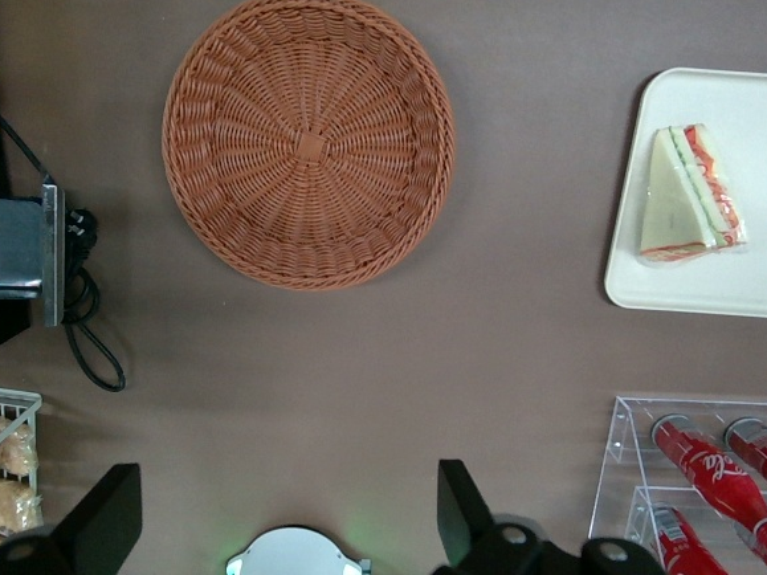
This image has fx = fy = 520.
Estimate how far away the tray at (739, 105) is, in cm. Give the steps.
True span ≈ 27.1 cm
Edges: (693, 312), (709, 70)
Apparent span = √((709 - 693)² + (312 - 70)²) = 243 px
Depth = focal length × true span / apparent span = 520 × 27.1 / 243 = 58.0 cm
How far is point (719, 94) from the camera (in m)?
0.54
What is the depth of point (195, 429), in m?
0.66
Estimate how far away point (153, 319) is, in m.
0.63
